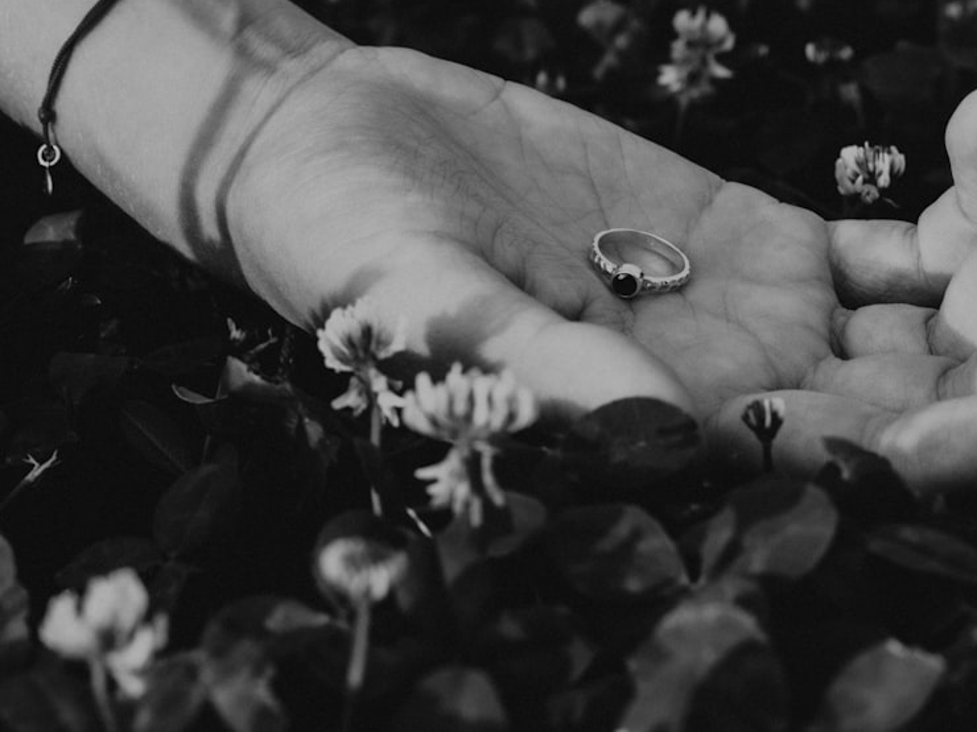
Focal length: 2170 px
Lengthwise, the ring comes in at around 0.8in.
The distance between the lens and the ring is 16.3in.
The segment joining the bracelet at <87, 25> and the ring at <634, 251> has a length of 4.7in.
